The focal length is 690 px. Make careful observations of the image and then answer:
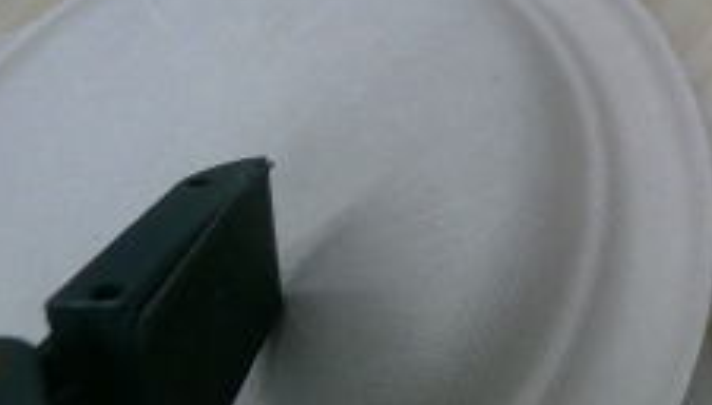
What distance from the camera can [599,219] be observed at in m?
0.093

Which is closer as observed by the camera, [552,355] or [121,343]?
[121,343]

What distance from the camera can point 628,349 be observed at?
0.288 feet

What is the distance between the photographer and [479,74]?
123 mm

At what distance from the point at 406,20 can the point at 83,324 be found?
0.283ft

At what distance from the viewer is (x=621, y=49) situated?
116 mm

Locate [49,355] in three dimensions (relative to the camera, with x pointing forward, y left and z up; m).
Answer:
(0.071, 0.028, -0.014)

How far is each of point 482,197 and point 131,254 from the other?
5.7cm

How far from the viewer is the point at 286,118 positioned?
0.131 m

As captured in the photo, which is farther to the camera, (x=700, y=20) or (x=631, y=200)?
(x=700, y=20)

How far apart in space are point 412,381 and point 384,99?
53 mm

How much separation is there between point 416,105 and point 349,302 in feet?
0.143

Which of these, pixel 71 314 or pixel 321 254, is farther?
pixel 321 254

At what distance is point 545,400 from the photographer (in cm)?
10.0

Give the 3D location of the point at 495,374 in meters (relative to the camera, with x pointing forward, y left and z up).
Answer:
(0.104, -0.021, -0.026)

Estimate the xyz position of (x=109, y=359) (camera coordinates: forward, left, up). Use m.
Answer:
(0.070, 0.022, -0.014)

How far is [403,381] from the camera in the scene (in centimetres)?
9.8

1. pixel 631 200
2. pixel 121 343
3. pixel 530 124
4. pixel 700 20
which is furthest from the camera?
pixel 700 20

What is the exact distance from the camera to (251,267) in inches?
3.66

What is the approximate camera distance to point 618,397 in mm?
89

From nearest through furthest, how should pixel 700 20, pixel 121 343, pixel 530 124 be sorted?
pixel 121 343 < pixel 530 124 < pixel 700 20

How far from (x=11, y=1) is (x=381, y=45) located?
0.200 meters
